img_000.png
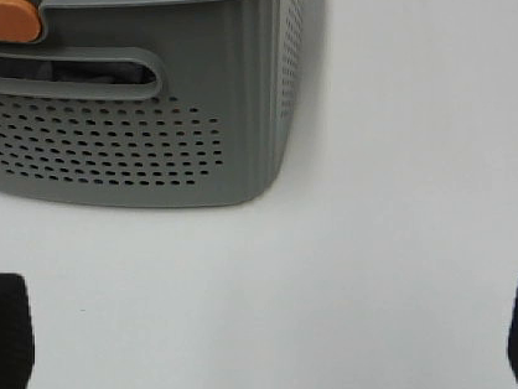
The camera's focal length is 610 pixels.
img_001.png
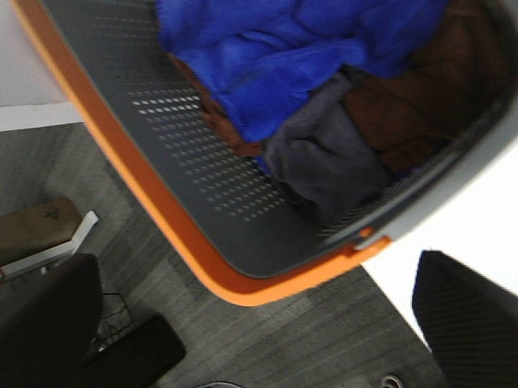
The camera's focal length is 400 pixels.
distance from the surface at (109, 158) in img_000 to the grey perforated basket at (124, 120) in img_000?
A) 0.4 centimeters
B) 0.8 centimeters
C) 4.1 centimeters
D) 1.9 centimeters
C)

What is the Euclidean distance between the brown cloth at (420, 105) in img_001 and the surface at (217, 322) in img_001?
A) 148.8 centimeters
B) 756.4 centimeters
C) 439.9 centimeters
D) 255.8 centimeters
A)

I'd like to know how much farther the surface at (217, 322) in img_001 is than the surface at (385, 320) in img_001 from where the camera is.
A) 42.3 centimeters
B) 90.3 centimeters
A)

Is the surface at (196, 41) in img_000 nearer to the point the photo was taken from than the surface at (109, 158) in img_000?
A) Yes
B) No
A)

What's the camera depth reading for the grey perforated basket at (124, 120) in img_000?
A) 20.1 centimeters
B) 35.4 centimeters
B)

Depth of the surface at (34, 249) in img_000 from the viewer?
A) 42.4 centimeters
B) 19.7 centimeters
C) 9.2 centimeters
A)

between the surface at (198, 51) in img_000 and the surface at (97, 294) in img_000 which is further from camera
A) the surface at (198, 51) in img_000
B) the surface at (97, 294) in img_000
B)

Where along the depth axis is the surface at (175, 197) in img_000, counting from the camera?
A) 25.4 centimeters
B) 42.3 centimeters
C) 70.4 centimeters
B)

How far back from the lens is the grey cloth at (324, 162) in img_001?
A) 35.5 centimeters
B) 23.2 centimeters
A)

